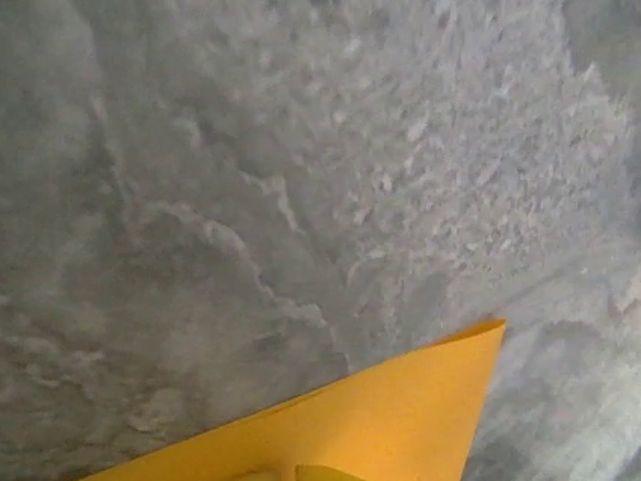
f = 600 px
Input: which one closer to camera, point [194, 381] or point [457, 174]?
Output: Point [194, 381]
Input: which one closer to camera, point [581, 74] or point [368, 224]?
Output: Point [368, 224]
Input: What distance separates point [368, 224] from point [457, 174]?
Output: Approximately 20 mm
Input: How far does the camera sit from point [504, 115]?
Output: Approximately 95 mm
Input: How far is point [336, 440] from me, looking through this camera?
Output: Approximately 96 mm
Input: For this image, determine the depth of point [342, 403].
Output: Approximately 93 mm
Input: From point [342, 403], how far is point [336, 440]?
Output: Approximately 8 mm
